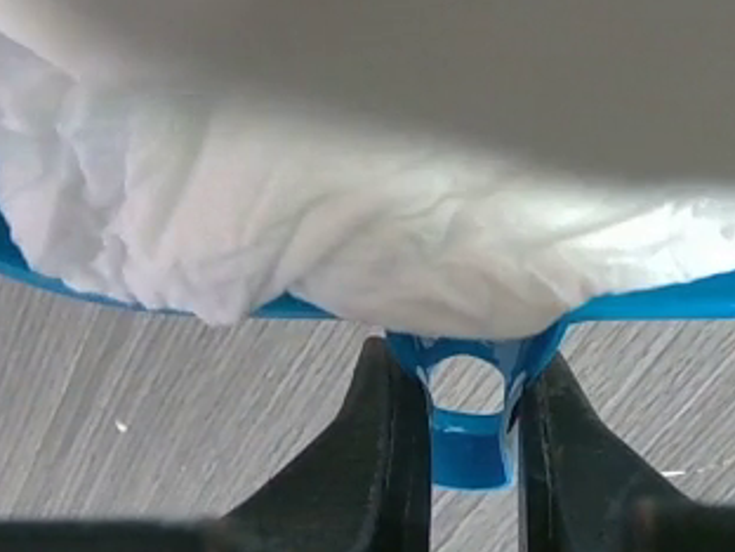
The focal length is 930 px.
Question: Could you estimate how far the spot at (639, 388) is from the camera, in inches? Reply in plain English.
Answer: The spot at (639, 388) is at a depth of 8.2 inches.

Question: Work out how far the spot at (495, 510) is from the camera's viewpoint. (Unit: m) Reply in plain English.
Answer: From the viewpoint of this photo, the spot at (495, 510) is 0.236 meters away.

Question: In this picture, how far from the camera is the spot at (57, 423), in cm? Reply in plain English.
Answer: Relative to the camera, the spot at (57, 423) sits at a depth of 22.6 centimeters.

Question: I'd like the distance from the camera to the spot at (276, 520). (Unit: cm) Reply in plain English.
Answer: The distance between the lens and the spot at (276, 520) is 8.0 centimeters.

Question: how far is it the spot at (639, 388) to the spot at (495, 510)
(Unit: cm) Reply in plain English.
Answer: From the spot at (639, 388) to the spot at (495, 510) it is 5.3 centimeters.

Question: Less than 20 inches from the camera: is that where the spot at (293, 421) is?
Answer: yes

